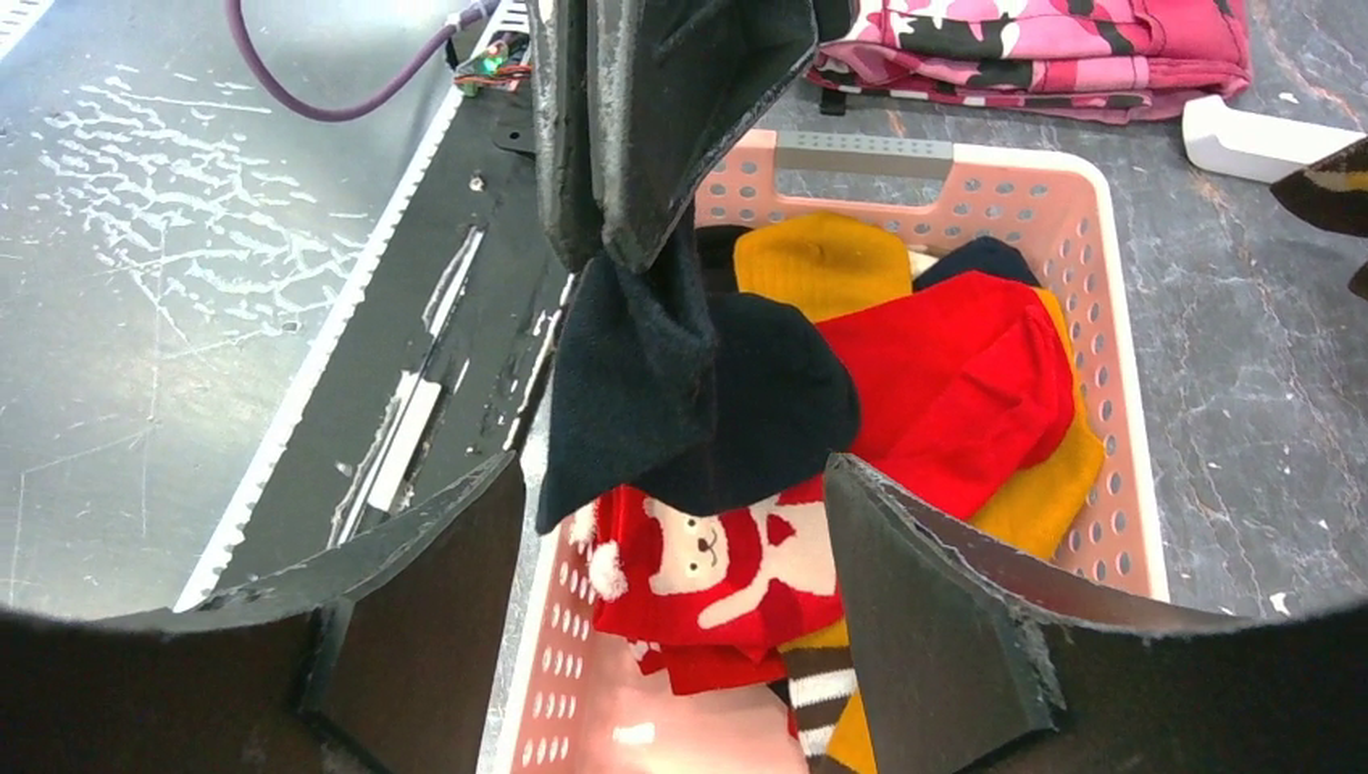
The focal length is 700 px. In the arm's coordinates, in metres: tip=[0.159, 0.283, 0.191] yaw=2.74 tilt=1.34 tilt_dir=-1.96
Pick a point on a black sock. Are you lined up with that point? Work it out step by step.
Black sock: pixel (694, 389)
Going straight down, the gripper lands at: (673, 467)
Offset right in the picture ≈ 0.005 m
Offset up in the picture ≈ 0.012 m
Picture right, in the arm's axes = (cos(yaw), sin(yaw)) = (cos(2.74), sin(2.74)) = (-0.920, 0.391)
Picture up, in the arm's axes = (-sin(yaw), cos(yaw)) = (-0.391, -0.920)
Move = offset right × picture right + offset up × picture up = 0.005 × (-0.920, 0.391) + 0.012 × (-0.391, -0.920) = (-0.009, -0.009) m
Target = tip + move = (0.159, 0.283) + (-0.009, -0.009) = (0.150, 0.274) m
Length of the move = √((-0.009)² + (-0.009)²) = 0.013 m
Lined up (within 0.02 m)? 0.013 < 0.02, so yes
